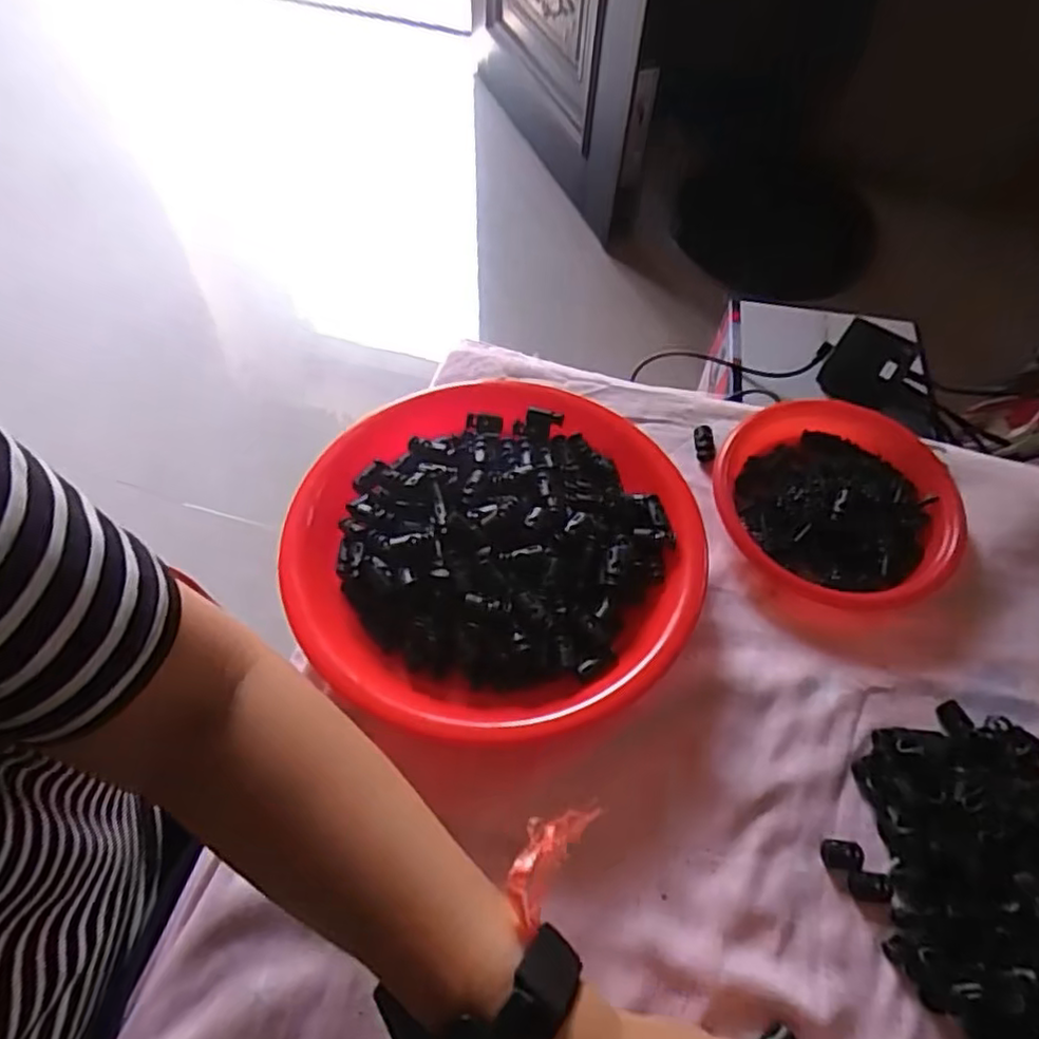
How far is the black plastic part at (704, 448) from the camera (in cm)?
52.0
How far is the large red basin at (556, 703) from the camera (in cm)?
45.1
